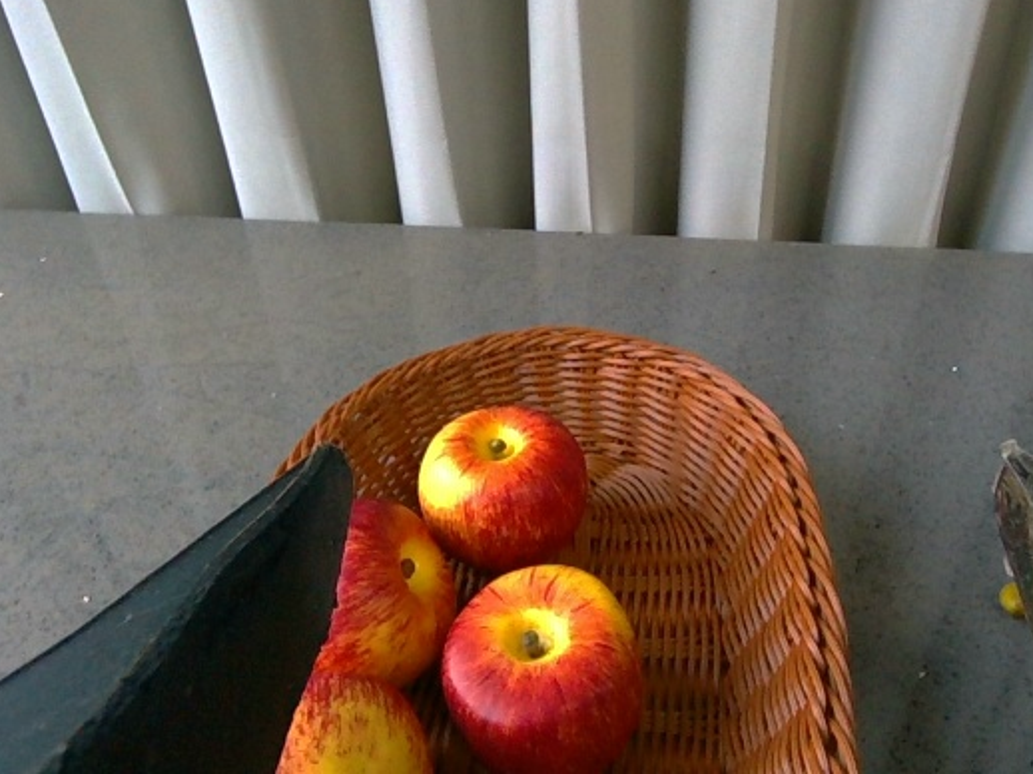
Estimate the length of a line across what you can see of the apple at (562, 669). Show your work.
Real size: about 6.7 cm
Edge pixels: (441, 669), (641, 669)
Size in the image = 641 - 441 = 200 px
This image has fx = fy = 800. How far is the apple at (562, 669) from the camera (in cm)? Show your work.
Distance from the camera = focal length * real size / size in the image = 800 * 6.7 / 200 = 26.8 cm
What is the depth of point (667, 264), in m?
0.656
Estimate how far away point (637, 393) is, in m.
0.428
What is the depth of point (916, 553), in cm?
39.6
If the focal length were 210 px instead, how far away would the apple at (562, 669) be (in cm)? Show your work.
Distance from the camera = focal length * real size / size in the image = 210 * 6.7 / 200 = 7.0 cm
